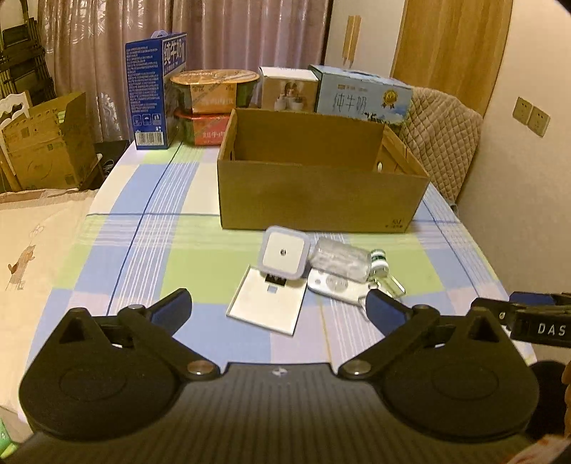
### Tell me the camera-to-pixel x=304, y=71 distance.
approximately 59.8cm

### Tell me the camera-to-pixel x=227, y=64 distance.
approximately 135.1cm

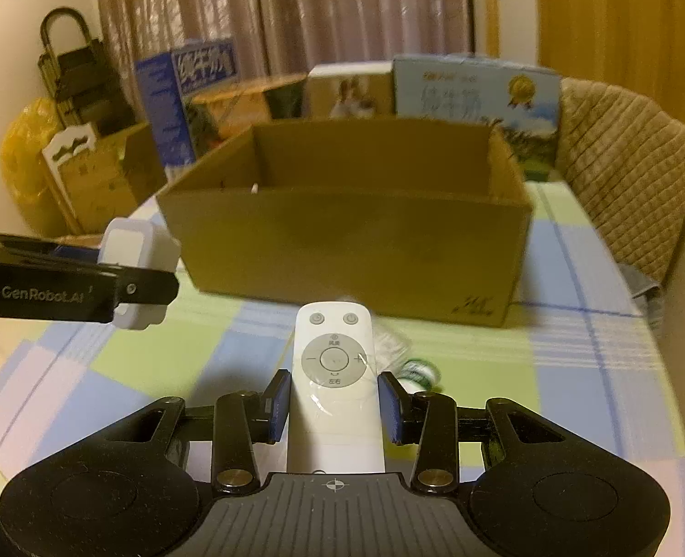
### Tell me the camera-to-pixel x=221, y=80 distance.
approximately 59.4cm

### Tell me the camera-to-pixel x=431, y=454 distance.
approximately 6.4cm

